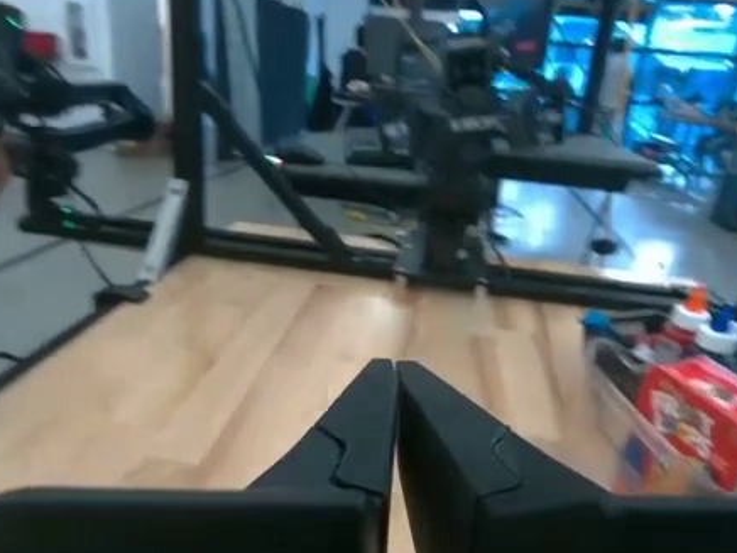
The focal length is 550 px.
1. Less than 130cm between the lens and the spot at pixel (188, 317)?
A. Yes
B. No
A
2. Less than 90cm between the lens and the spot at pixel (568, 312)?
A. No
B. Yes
B
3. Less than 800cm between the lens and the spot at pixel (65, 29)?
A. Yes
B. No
A
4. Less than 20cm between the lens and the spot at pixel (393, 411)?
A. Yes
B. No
A
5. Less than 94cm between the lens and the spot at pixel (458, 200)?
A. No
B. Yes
B
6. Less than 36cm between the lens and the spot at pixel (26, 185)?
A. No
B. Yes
A
